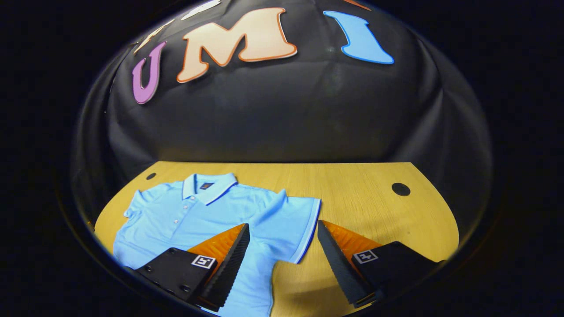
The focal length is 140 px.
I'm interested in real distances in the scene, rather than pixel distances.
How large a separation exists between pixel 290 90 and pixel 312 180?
26.5cm

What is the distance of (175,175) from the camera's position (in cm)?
40.1

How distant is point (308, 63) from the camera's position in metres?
0.27

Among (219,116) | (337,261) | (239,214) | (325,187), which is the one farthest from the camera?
(219,116)

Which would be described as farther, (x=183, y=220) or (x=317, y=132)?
(x=317, y=132)

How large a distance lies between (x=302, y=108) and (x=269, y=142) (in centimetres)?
14.7

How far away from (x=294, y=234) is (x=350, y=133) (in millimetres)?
325

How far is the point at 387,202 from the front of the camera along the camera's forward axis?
0.778ft

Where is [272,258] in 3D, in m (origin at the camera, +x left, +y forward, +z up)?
(0.014, 0.163, -0.162)

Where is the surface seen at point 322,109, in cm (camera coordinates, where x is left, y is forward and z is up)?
(-10.4, 33.1, 15.5)

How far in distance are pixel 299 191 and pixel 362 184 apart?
0.16 meters

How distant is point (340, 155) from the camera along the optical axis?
40.1 cm

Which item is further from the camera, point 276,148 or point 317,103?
point 276,148

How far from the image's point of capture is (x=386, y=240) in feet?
0.52

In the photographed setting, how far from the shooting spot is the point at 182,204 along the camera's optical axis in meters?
0.27

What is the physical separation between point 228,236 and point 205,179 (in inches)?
12.96

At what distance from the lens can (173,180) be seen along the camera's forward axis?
375 millimetres

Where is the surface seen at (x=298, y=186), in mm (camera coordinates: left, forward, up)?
(-38, 331, -64)

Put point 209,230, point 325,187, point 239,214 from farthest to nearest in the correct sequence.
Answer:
point 325,187
point 239,214
point 209,230

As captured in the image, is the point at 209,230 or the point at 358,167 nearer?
the point at 209,230

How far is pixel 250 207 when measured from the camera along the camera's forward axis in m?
0.28

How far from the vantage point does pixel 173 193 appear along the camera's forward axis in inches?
12.34

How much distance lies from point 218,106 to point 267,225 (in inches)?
14.45
